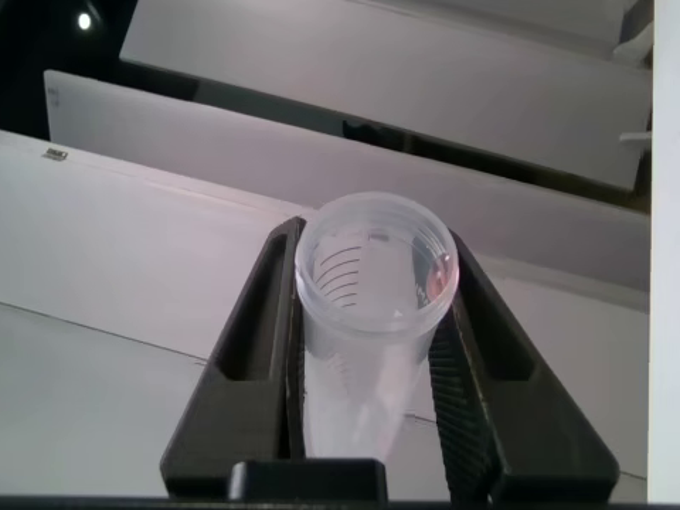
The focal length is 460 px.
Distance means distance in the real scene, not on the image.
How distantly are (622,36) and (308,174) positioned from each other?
5.236ft

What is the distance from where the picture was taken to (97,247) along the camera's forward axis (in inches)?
38.95

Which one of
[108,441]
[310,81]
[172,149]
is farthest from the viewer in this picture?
[310,81]

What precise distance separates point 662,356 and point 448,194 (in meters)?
0.823

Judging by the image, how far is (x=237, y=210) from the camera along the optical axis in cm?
92.0

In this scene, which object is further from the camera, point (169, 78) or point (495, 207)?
point (169, 78)

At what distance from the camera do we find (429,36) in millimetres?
1534

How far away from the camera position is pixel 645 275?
1149mm

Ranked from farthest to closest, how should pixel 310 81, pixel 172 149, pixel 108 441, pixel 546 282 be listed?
pixel 310 81 → pixel 172 149 → pixel 108 441 → pixel 546 282

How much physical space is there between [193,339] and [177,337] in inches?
1.54

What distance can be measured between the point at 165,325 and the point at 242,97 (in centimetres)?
86.6

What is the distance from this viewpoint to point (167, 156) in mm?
1161

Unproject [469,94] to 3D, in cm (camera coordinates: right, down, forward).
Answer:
(42.9, -53.5, 154.0)

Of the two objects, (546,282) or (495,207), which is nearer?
(546,282)

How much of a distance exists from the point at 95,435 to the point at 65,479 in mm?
107

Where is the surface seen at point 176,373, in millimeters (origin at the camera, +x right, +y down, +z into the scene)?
(-391, 282, 1073)

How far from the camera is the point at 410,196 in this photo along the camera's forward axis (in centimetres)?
113.8

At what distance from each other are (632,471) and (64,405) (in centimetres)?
130.6

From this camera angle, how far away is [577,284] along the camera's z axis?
922 mm

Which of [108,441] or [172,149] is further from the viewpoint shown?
[172,149]

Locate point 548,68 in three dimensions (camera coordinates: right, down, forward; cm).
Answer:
(69.3, -62.0, 154.9)

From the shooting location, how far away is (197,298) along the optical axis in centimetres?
102.3

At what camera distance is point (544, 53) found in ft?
5.063
